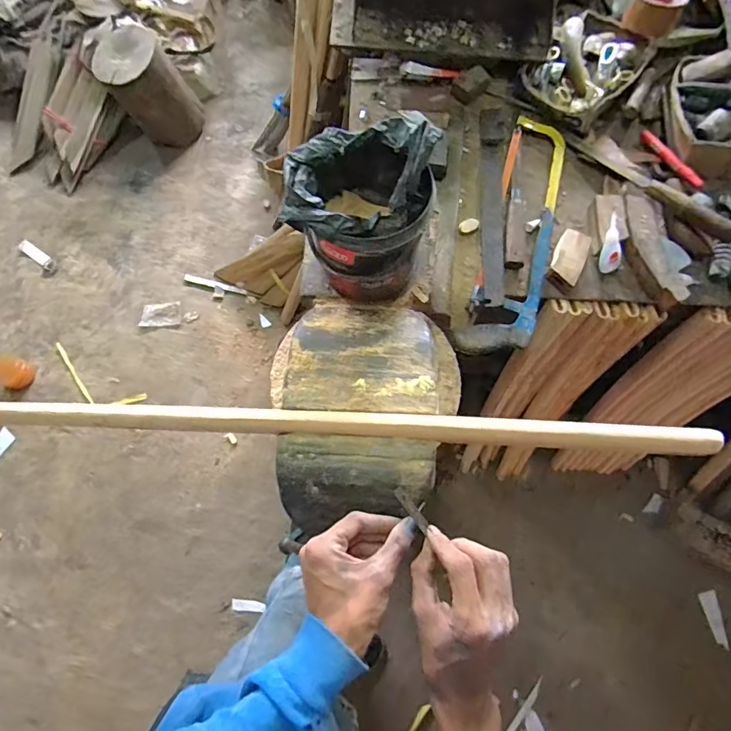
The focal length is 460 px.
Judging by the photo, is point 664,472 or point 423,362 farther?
point 664,472

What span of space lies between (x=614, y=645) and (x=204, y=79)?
2.35m

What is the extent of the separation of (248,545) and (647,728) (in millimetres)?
1210

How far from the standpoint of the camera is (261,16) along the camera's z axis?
6.625 feet

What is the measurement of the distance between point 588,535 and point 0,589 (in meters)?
1.64

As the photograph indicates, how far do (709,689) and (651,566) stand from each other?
40.2cm

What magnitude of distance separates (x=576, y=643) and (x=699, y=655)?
0.36 metres

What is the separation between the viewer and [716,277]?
0.72m

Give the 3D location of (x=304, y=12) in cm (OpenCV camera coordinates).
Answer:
(-12.8, -74.4, 97.4)

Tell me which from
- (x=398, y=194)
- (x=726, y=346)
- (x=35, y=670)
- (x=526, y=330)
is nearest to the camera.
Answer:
(x=398, y=194)

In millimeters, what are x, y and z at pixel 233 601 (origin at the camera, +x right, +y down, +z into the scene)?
(-360, 641, 1255)

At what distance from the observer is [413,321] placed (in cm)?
48.1

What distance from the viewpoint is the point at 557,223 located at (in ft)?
2.48

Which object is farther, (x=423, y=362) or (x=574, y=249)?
(x=574, y=249)

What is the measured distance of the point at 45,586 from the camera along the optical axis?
1246 millimetres

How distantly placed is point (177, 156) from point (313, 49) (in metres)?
0.97

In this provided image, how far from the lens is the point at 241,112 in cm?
174.0

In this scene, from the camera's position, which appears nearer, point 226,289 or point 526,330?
point 526,330

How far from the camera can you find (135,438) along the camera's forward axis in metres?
1.37

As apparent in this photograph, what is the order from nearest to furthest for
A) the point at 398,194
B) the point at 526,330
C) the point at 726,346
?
the point at 398,194 → the point at 526,330 → the point at 726,346

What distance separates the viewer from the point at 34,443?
1.33m

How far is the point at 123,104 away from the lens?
163.3 centimetres

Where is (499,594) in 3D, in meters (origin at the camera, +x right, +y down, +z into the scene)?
(0.100, 0.170, 0.343)
